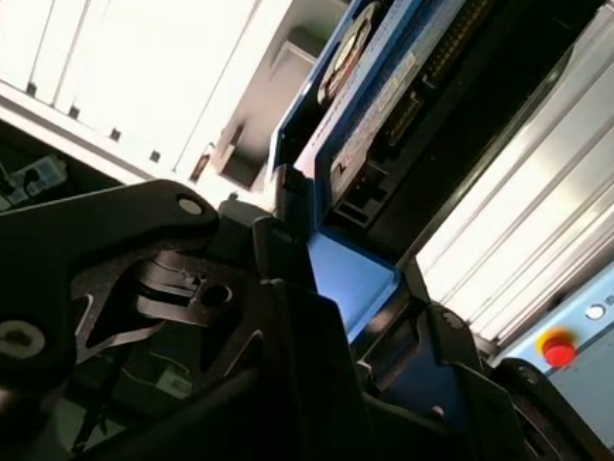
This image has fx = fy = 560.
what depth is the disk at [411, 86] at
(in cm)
~12.5 centimetres.
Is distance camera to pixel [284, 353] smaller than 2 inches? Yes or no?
No.
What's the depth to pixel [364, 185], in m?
~0.133 metres.
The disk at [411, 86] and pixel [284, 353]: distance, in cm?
~7.0 centimetres.
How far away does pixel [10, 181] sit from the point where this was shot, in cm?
~146.1 centimetres.
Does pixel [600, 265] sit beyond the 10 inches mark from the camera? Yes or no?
Yes.
